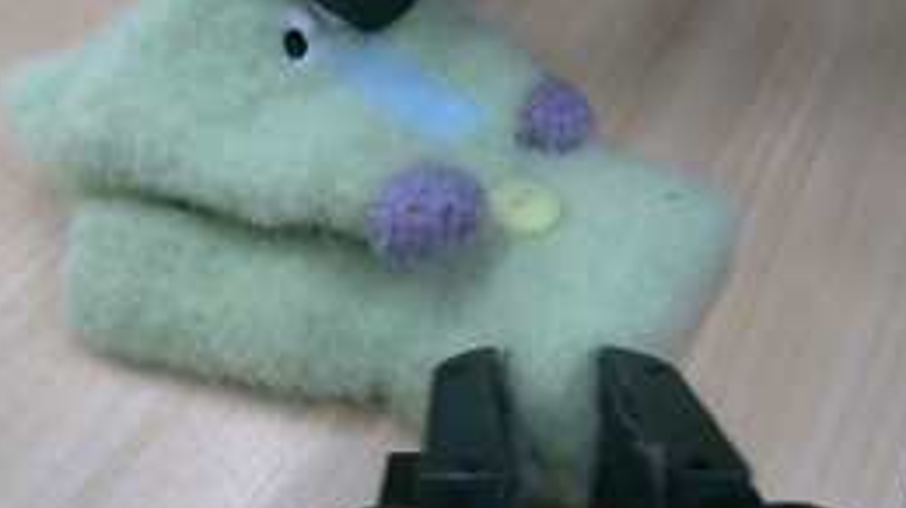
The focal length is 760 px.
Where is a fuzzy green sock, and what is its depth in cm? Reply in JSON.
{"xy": [362, 211], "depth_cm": 9.0}
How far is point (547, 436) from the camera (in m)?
0.091
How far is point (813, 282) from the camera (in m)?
0.137
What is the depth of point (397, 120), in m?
0.100
